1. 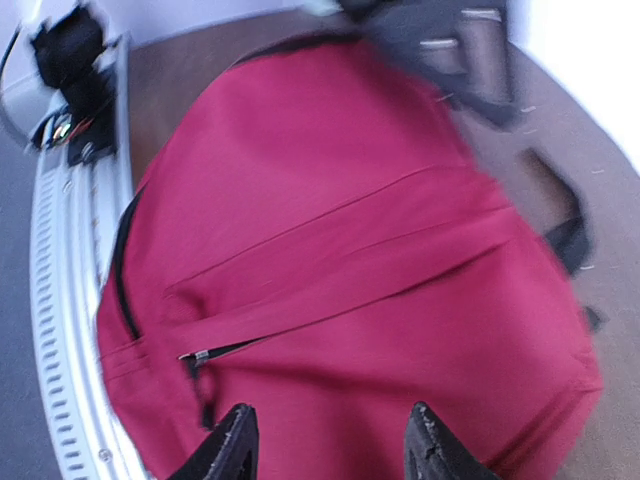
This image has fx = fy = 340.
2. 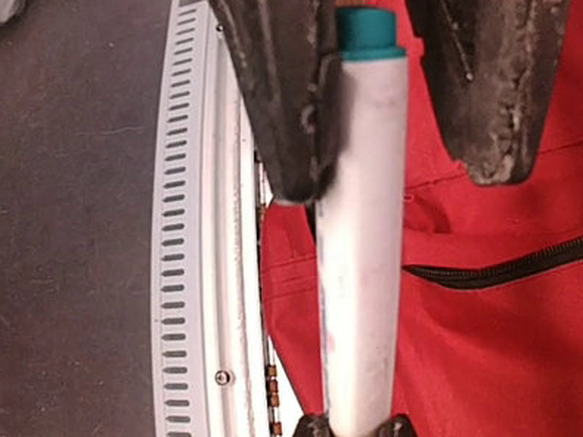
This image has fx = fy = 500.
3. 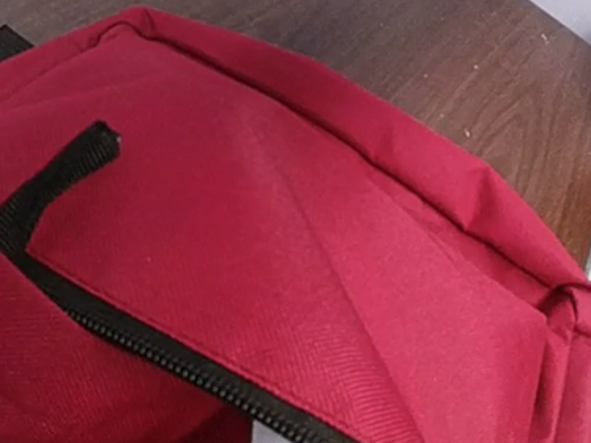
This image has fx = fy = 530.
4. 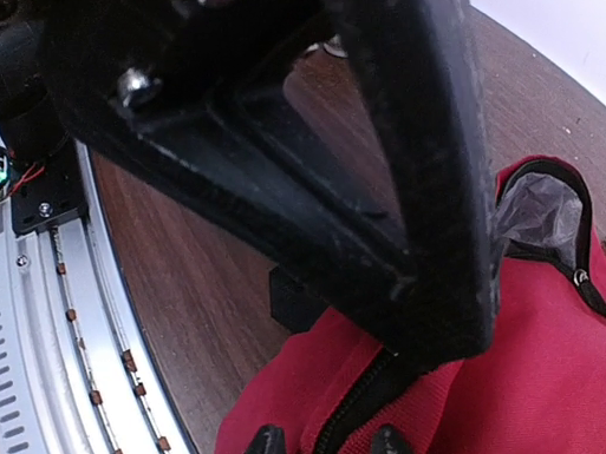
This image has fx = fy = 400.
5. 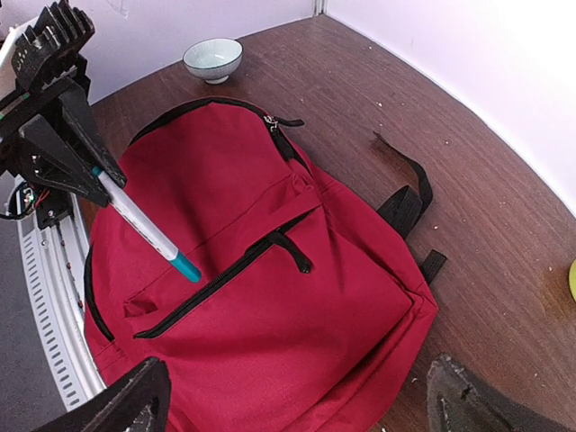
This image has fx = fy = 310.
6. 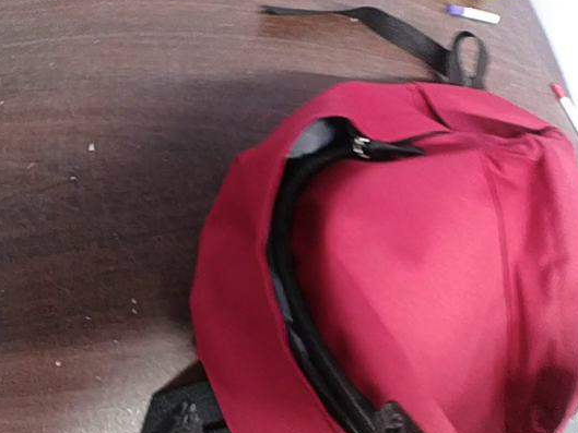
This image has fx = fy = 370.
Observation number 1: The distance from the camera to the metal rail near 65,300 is 9.6 in.
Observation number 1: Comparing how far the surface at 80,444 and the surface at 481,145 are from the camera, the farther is the surface at 481,145.
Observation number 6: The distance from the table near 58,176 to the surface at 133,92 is 2.8 in.
